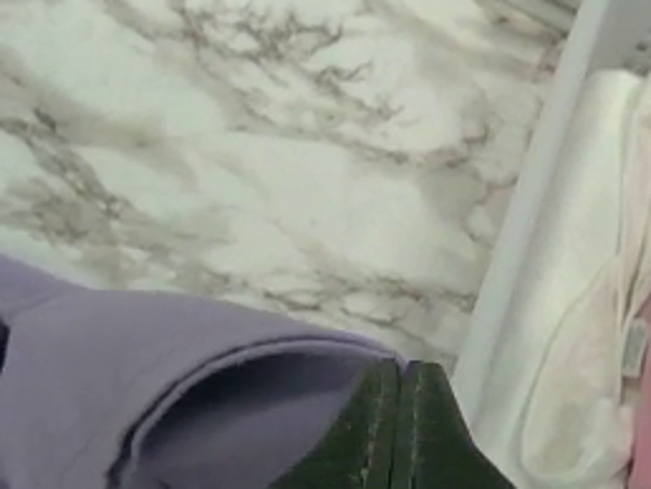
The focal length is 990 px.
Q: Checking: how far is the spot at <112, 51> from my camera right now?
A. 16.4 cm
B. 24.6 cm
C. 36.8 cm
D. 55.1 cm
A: D
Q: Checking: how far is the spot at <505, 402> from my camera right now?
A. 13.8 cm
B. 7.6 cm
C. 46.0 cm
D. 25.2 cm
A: C
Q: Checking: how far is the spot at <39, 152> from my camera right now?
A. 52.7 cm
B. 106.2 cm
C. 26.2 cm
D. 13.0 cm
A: A
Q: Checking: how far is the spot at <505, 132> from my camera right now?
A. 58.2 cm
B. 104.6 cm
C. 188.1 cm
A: A
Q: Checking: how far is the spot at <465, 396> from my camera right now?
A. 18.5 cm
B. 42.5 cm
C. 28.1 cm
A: B
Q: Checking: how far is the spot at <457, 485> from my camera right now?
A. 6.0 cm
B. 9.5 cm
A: B
